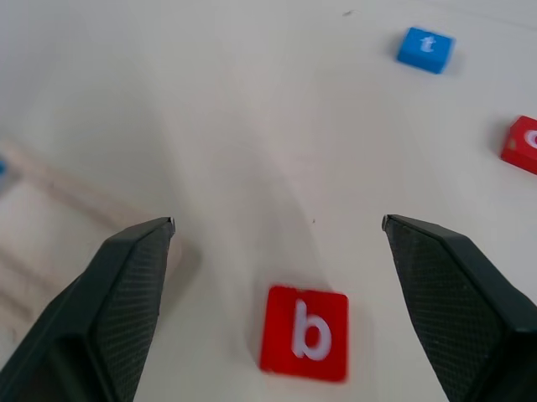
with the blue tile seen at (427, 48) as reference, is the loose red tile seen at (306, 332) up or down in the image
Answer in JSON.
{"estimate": "down"}
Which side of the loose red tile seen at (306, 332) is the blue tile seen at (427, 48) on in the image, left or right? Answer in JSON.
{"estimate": "right"}
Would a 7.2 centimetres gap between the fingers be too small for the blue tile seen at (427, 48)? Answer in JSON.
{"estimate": false}
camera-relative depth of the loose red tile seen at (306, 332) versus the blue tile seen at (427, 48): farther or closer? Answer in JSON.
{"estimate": "closer"}
